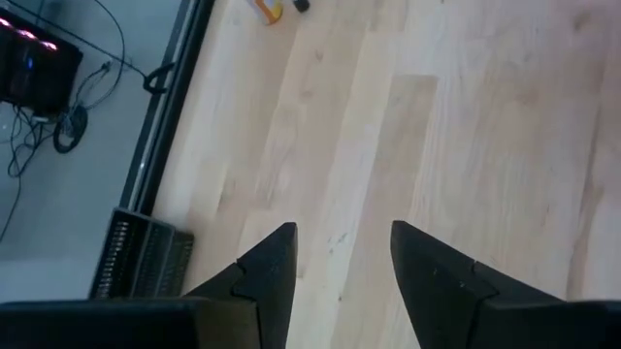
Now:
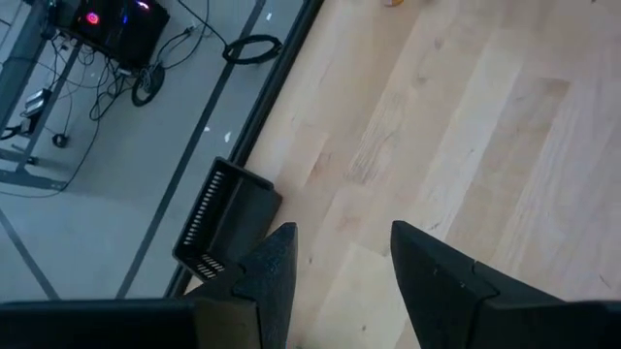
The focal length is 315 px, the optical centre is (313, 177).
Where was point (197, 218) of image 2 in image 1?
[106, 276]
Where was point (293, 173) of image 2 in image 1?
[201, 208]
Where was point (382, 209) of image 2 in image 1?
hidden
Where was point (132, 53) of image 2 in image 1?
[46, 98]
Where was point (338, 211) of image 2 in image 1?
[250, 240]
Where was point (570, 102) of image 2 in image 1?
[440, 95]
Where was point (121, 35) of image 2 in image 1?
[28, 81]
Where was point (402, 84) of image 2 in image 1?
[291, 100]
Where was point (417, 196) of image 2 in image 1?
[321, 210]
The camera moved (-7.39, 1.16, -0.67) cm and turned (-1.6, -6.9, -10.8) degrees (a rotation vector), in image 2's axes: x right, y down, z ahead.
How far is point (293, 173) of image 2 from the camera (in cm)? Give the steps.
In image 1: (201, 208)
Lens distortion: small
Without the rotation = (201, 208) rotated by (1.6, 6.9, 10.8) degrees = (239, 181)
Disparity in x = 239 - 293 = -54 px
Pixels from centre = 239 - 313 = -74 px
Depth = (focal length * move right - pixels from centre * move ahead) / disparity = (315 * (-7.39) - (-74) * (-0.67)) / (-54) = (-2327.85 - 49.58) / (-54) = -2377.43 / (-54) = 44.0 cm
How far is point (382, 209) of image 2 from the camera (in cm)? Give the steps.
In image 1: hidden, so can't triangulate
Estimated depth ≈ 37.5 cm
